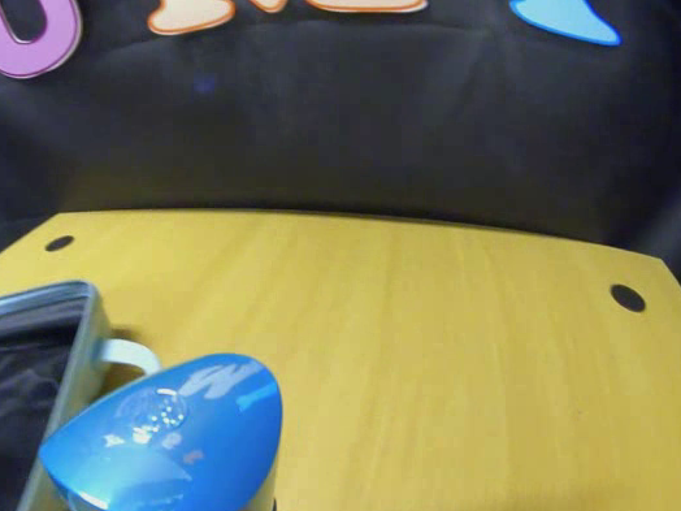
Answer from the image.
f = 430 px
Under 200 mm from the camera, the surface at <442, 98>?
No.
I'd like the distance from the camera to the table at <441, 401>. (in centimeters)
33.4 cm.
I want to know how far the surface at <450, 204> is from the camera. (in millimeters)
608 mm.
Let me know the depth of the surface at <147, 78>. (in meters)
0.534 m.
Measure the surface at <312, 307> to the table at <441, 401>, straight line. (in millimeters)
181 mm.
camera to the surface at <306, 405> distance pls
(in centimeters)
32.6 cm.
